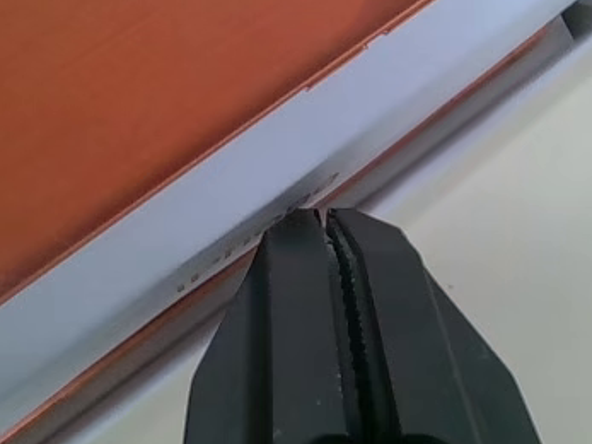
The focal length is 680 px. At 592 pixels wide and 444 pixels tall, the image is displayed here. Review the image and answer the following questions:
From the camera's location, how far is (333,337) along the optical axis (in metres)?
0.069

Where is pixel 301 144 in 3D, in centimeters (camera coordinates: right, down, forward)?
(0.1, -1.0, 9.0)

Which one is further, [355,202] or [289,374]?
[355,202]

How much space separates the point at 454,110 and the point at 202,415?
0.270ft

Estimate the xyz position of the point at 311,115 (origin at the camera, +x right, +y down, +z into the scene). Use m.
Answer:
(0.002, -0.014, 0.090)

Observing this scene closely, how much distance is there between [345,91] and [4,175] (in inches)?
1.87

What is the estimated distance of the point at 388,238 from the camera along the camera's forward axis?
0.268ft

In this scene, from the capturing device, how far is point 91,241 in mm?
83

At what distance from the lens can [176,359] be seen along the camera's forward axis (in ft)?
0.339

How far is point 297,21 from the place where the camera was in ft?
0.319

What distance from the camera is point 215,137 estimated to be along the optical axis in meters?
0.094

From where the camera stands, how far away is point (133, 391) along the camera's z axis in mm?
105

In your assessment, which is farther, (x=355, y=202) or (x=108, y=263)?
(x=355, y=202)

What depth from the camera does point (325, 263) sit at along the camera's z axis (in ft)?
0.256

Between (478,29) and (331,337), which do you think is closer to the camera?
(331,337)

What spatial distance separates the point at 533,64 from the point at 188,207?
0.084m

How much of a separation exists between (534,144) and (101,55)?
3.44 inches

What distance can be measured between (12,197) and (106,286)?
19mm

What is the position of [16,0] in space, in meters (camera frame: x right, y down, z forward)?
(-0.040, -0.031, 0.092)

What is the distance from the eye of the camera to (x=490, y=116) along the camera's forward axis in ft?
0.434
